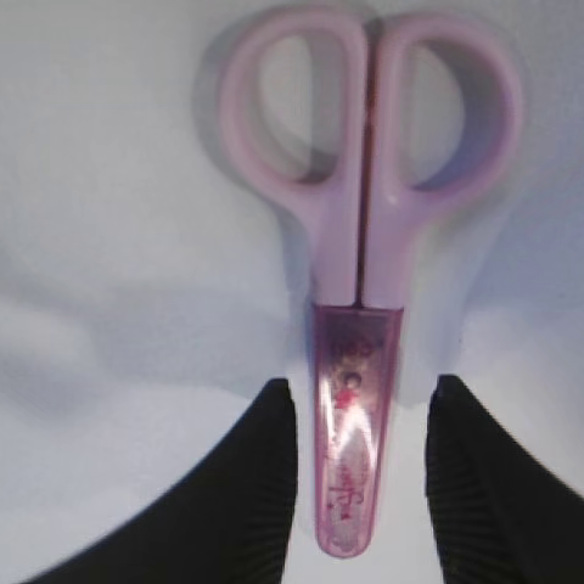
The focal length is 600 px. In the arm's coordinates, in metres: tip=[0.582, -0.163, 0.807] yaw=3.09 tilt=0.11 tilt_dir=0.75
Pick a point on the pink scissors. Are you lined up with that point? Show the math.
Pink scissors: pixel (361, 232)
Spot straight below the gripper: (358, 382)
Error right in the picture ≈ 0.000 m
Error up in the picture ≈ 0.031 m
Picture right, in the arm's axes = (cos(yaw), sin(yaw)) = (cos(3.09), sin(3.09)) = (-0.999, 0.052)
Picture up, in the arm's axes = (-sin(yaw), cos(yaw)) = (-0.052, -0.999)
Move = error right × picture right + error up × picture up = 0.000 × (-0.999, 0.052) + 0.031 × (-0.052, -0.999) = (-0.002, -0.031) m
Target = tip + move = (0.582, -0.163) + (-0.002, -0.031) = (0.580, -0.194) m
Length of the move = √((-0.002)² + (-0.031)²) = 0.031 m
Lined up (within 0.02 m)? 0.031 ≥ 0.02, so no
